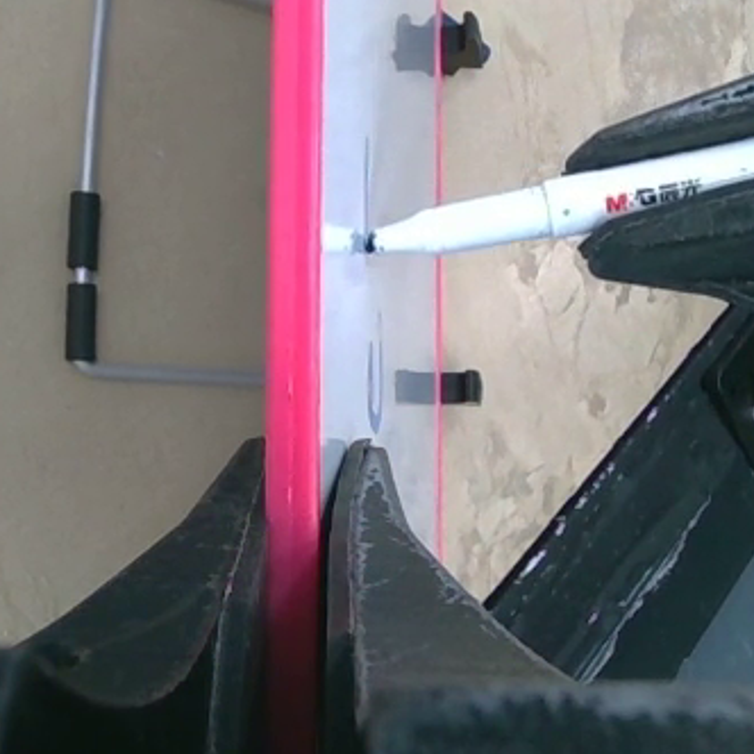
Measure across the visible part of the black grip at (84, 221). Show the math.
Actual size ≈ 2.7 cm
Edge pixels: (82, 266), (86, 191)
Apparent size = √((86 - 82)² + (266 - 191)²) = 75 px
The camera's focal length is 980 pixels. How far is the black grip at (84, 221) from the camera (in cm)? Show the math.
Depth = focal length · actual size / apparent size = 980 · 2.7 / 75 = 35.3 cm
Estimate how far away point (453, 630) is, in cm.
8.7
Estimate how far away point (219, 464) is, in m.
0.373
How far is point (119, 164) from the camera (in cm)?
36.0
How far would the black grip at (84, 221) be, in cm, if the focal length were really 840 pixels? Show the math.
Depth = focal length · actual size / apparent size = 840 · 2.7 / 75 = 30.2 cm
